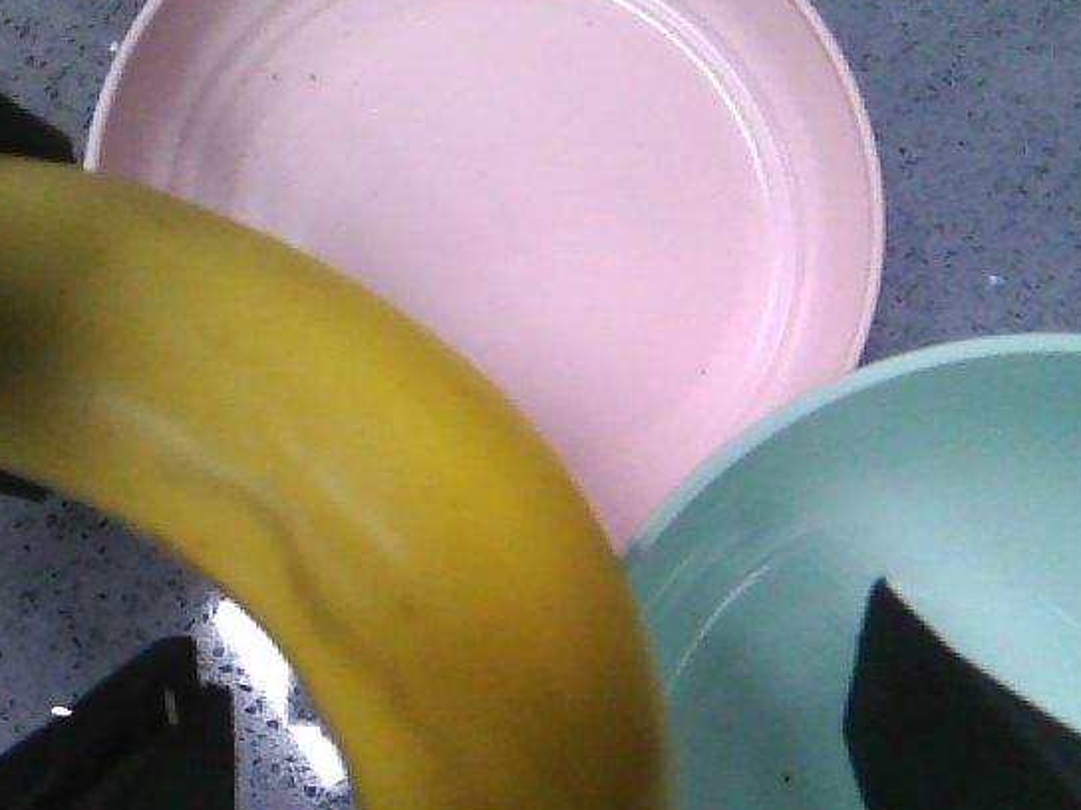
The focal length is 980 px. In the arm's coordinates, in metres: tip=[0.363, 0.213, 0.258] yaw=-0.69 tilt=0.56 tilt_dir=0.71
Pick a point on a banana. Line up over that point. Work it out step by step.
Banana: pixel (98, 338)
Where the gripper would land: (539, 702)
Error right in the picture ≈ -0.047 m
Error up in the picture ≈ 0.040 m
Picture right, in the arm's axes = (cos(yaw), sin(yaw)) = (cos(-0.69), sin(-0.69)) = (0.771, -0.637)
Picture up, in the arm's axes = (-sin(yaw), cos(yaw)) = (0.637, 0.771)
Move = error right * picture right + error up * picture up = -0.047 * (0.771, -0.637) + 0.040 * (0.637, 0.771) = (-0.011, 0.061) m
Target = tip + move = (0.363, 0.213) + (-0.011, 0.061) = (0.352, 0.274) m
Distance to move = sqrt((-0.011)^2 + 0.061^2) = 0.062 m
Lined up to begin with (within 0.02 m)? 0.062 >= 0.02, so no
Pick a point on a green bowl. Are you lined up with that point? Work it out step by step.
Green bowl: pixel (978, 475)
Where the gripper would land: (539, 702)
Error right in the picture ≈ 0.108 m
Error up in the picture ≈ 0.039 m
Picture right, in the arm's axes = (cos(yaw), sin(yaw)) = (cos(-0.69), sin(-0.69)) = (0.771, -0.637)
Picture up, in the arm's axes = (-sin(yaw), cos(yaw)) = (0.637, 0.771)
Move = error right * picture right + error up * picture up = 0.108 * (0.771, -0.637) + 0.039 * (0.637, 0.771) = (0.108, -0.039) m
Target = tip + move = (0.363, 0.213) + (0.108, -0.039) = (0.471, 0.174) m
Distance to move = sqrt(0.108^2 + (-0.039)^2) = 0.115 m
Lined up (within 0.02 m)? 0.115 >= 0.02, so no
